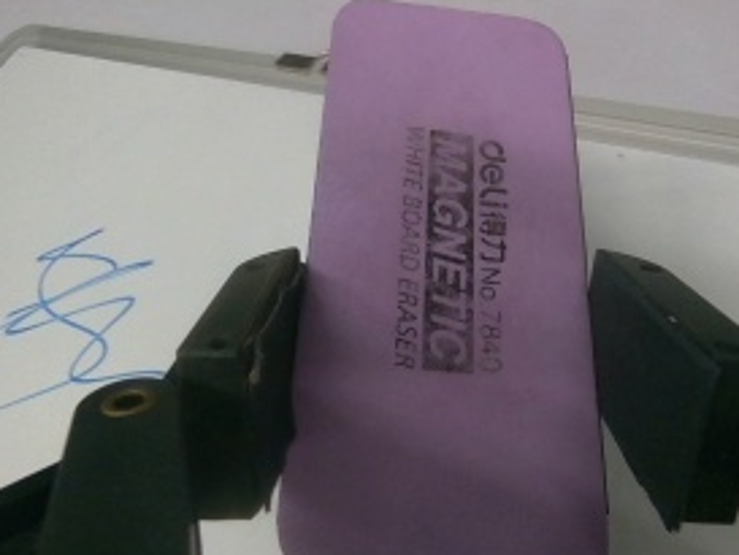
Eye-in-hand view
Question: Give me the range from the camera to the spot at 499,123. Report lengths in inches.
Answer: Roughly 4.1 inches.

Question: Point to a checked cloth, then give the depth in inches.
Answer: Checked cloth not found.

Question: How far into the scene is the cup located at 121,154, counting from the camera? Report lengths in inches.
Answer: Not found.

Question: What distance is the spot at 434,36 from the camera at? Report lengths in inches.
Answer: Roughly 4.4 inches.

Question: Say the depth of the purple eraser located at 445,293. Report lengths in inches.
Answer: Roughly 3.6 inches.

